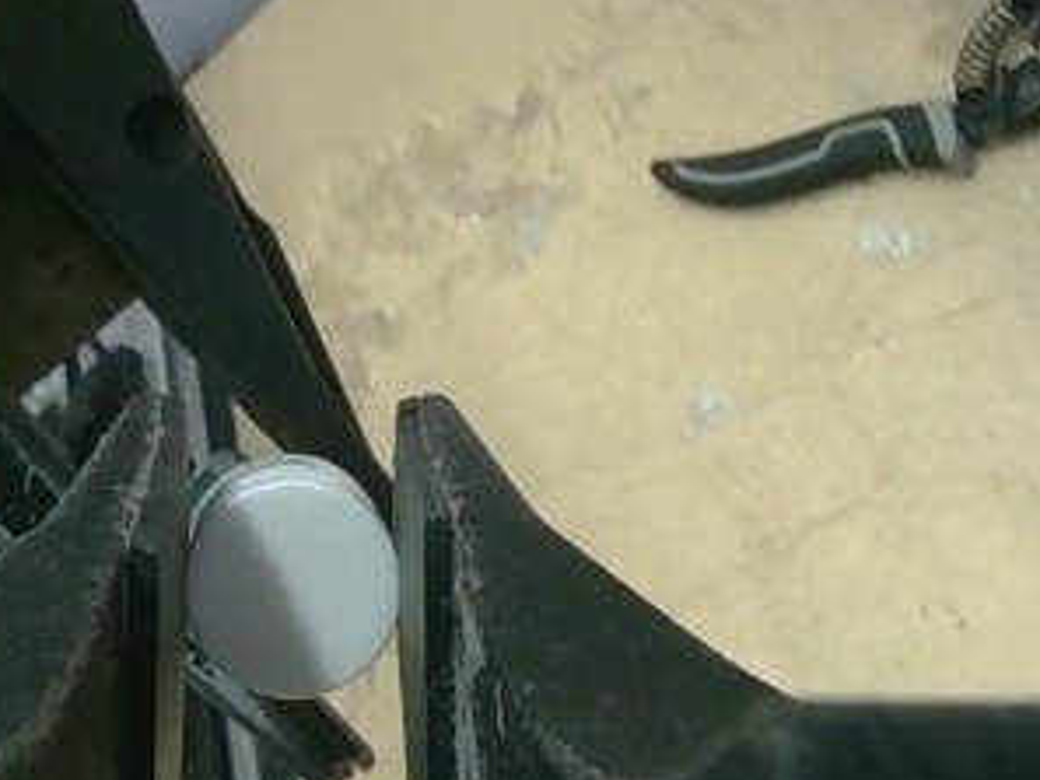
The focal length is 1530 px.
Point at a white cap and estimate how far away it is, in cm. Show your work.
Pixel: (292, 571)
Edge pixels: (292, 456), (292, 697)
Apparent size = 697 - 456 = 241 px
True size ≈ 2.3 cm
Depth = focal length × true size / apparent size = 1530 × 2.3 / 241 = 14.6 cm
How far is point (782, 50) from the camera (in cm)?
48.0
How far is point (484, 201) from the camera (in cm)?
55.5
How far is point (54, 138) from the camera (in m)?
0.17
